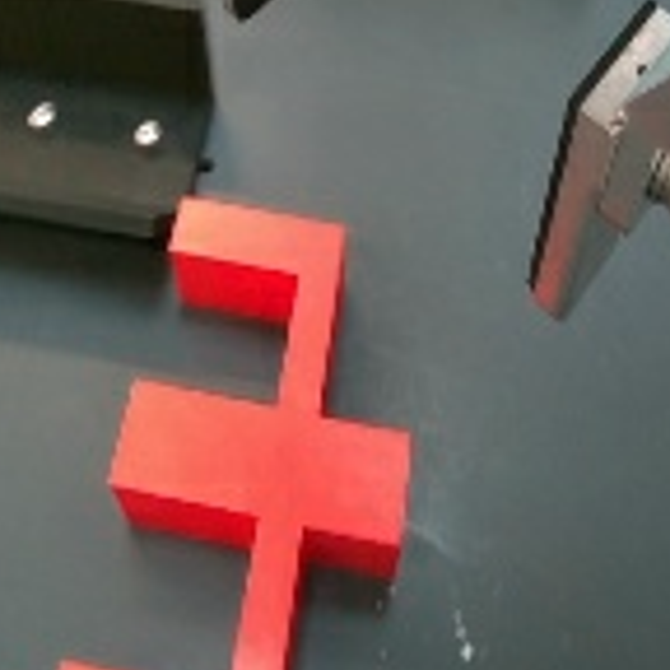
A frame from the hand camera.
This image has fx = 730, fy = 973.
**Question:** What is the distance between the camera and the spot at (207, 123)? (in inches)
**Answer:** Around 13.4 in.

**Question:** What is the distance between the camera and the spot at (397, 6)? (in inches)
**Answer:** Around 14.9 in.

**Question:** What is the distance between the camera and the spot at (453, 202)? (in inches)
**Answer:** Around 13.0 in.

